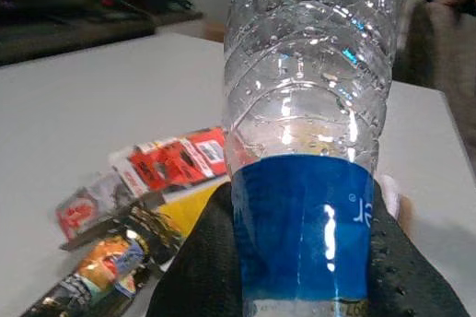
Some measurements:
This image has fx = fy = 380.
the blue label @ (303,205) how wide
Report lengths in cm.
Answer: It's about 2.4cm across.
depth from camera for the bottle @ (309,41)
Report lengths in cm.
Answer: 9.4cm, roughly.
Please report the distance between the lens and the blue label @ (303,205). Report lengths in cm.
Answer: Somewhere near 6.4cm.
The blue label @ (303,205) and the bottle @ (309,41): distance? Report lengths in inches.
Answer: I'd say 1.9in.
